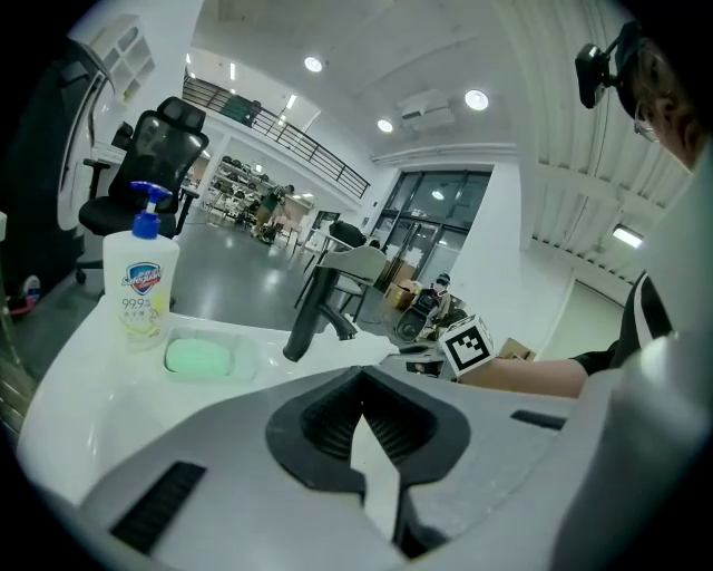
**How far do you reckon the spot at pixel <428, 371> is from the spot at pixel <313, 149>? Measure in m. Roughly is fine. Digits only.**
7.05

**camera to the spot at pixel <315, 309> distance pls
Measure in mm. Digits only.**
270

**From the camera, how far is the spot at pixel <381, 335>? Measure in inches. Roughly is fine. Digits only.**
77

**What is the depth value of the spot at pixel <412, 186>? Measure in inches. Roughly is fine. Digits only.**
217

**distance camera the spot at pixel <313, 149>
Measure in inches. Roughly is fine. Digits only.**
198

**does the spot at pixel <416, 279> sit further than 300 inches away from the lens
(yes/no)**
no

